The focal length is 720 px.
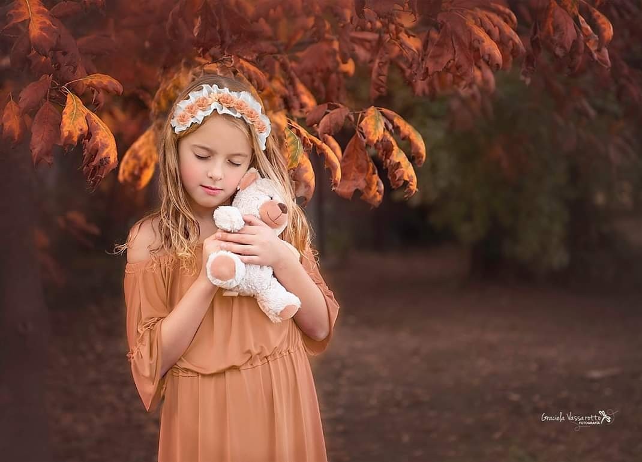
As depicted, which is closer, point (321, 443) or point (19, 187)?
point (321, 443)

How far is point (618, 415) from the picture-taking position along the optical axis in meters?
5.00

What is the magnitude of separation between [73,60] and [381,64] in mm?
1110

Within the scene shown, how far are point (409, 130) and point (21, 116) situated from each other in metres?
1.14

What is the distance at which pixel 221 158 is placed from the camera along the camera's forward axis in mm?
1930

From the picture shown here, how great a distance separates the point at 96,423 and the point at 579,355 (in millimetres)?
4479

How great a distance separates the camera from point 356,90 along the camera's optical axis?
20.3 ft

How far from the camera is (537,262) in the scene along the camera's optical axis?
976 cm

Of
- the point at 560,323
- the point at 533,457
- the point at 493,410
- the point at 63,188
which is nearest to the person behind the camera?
the point at 533,457

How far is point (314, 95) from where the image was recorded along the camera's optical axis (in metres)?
3.20

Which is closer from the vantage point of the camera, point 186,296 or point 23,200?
point 186,296

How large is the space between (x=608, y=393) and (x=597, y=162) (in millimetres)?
2567

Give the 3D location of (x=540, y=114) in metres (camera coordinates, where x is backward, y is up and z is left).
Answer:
(-5.54, 0.89, -1.68)

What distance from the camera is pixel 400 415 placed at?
5.44 m

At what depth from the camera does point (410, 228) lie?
16.6 m

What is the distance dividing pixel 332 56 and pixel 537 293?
8051mm

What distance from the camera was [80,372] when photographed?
6.60 m

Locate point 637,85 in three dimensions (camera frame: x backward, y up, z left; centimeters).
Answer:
(-312, 63, -136)

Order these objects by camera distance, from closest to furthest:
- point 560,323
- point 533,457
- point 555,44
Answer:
point 555,44
point 533,457
point 560,323

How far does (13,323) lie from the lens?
3.49 metres

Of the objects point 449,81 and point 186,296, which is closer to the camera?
point 186,296

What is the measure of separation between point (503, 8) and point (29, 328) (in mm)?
2598

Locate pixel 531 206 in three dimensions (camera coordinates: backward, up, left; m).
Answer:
(-9.27, 0.32, -2.70)
